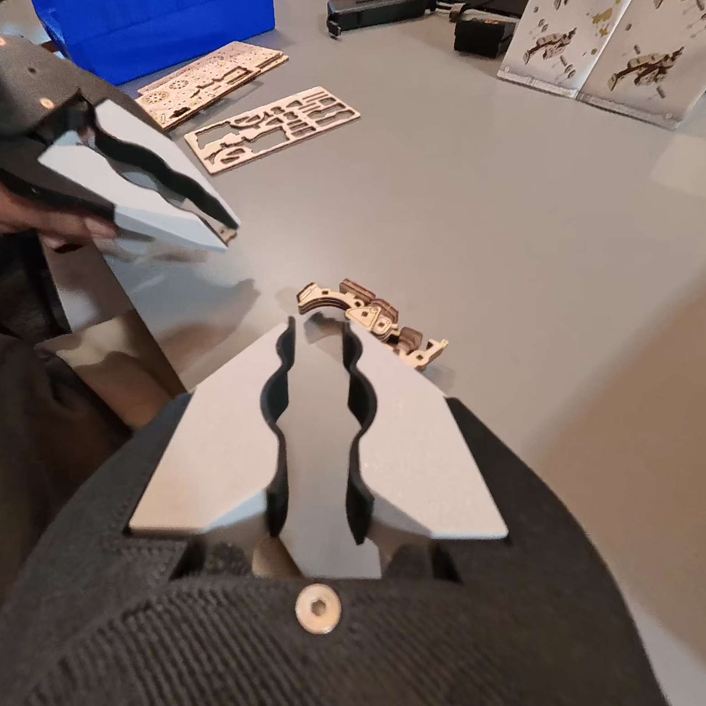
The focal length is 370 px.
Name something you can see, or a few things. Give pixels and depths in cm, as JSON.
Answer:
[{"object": "half-built wooden model", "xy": [376, 320], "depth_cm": 20.3}, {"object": "punched-out wooden sheet", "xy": [271, 128], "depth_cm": 37.2}, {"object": "blue bin", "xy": [153, 3], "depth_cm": 42.6}]

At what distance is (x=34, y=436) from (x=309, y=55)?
535 millimetres

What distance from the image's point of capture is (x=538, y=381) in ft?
0.69

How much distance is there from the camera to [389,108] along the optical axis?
0.39 metres

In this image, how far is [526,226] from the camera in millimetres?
279

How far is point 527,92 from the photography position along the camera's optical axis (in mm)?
388

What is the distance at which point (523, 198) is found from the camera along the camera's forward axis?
0.30m

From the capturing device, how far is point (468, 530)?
0.215 ft

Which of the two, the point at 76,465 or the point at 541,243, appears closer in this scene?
the point at 76,465

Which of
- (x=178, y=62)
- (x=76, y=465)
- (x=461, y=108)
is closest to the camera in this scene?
(x=76, y=465)

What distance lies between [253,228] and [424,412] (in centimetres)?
25.2

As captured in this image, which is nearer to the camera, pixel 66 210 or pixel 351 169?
pixel 66 210

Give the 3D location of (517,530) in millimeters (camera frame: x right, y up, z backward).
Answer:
(28, -31, -66)

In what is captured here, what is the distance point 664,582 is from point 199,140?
0.48 m

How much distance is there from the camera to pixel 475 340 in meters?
0.23

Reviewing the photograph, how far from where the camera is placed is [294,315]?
241mm

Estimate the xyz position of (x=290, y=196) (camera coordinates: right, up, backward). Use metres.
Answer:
(-0.055, 0.135, -0.313)

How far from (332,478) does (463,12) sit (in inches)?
25.20
